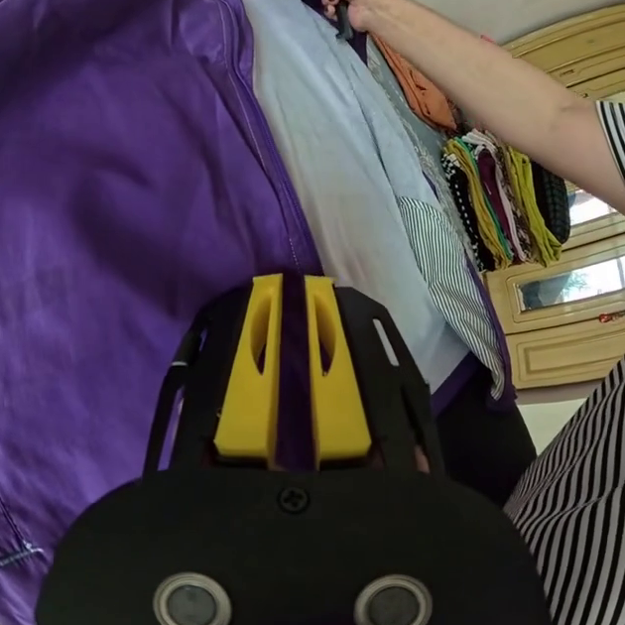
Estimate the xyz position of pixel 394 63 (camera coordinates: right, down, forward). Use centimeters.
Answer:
(30.6, -84.9, 71.0)

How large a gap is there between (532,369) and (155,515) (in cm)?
239.7

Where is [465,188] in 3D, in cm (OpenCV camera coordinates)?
(51.1, -39.2, 78.7)

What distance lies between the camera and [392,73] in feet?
2.37

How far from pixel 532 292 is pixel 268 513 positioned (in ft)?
7.23

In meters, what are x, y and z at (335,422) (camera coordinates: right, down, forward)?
(0.006, 0.029, 0.072)

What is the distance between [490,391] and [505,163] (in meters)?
0.71

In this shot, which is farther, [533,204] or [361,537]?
[533,204]

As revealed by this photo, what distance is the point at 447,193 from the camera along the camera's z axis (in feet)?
2.53

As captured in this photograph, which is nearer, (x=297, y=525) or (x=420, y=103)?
(x=297, y=525)

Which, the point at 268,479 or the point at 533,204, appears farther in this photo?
the point at 533,204

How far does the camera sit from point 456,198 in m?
0.81

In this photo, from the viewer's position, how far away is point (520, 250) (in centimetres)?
74.7

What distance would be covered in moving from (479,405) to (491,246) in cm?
58.3

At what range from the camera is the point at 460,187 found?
794mm

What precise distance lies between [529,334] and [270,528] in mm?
2284

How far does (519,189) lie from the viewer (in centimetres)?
67.8

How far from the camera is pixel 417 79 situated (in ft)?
2.39

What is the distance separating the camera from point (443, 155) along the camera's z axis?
80.1cm

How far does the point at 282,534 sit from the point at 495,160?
103.0 centimetres

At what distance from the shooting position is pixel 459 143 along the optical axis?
770 millimetres
